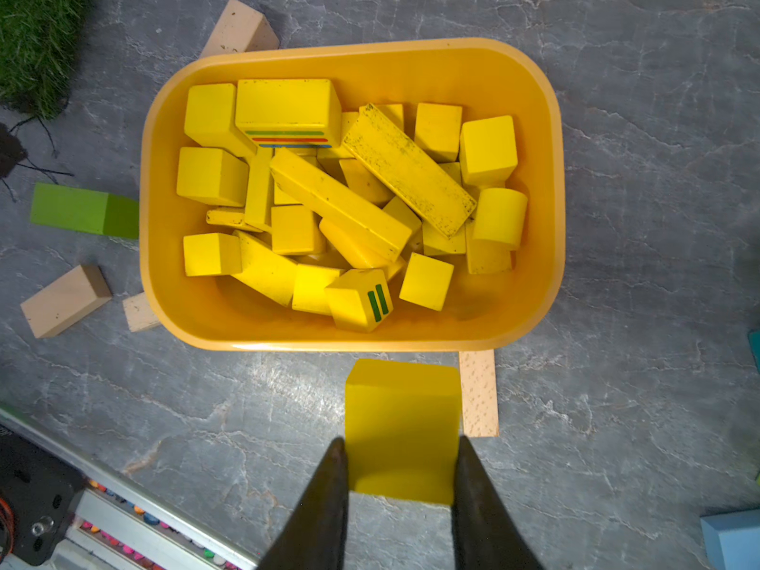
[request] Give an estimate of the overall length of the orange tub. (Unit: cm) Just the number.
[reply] 24.6
